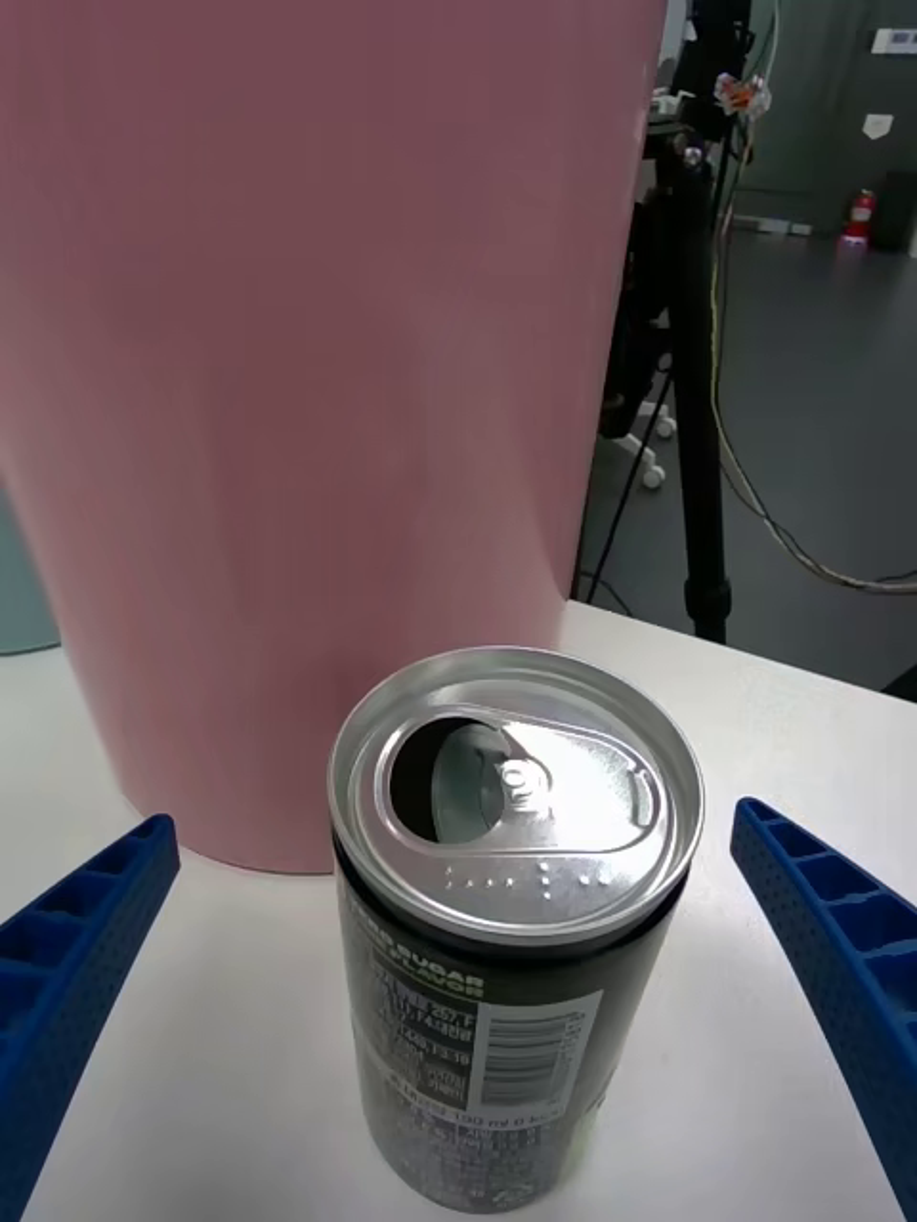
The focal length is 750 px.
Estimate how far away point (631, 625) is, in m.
0.303
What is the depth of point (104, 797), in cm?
22.6
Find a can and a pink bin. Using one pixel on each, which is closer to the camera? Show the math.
Can: at (507, 875), depth ≈ 9.3 cm
Pink bin: at (277, 367), depth ≈ 11.8 cm
Comparison: 9.3 < 11.8
Closer: can
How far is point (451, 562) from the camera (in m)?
0.153
